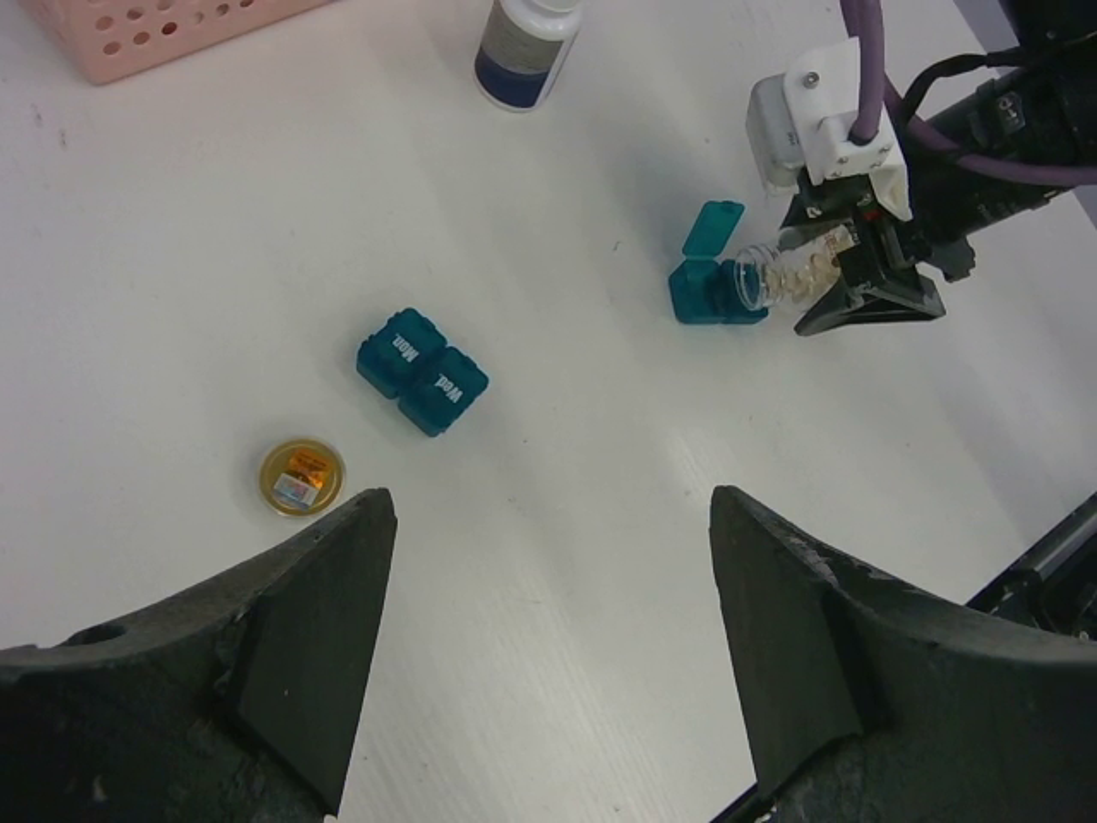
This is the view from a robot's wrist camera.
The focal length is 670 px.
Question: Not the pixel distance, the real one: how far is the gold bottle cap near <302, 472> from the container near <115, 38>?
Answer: 22.9 cm

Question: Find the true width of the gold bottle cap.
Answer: 3.6 cm

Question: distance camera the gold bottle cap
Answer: 30.3 cm

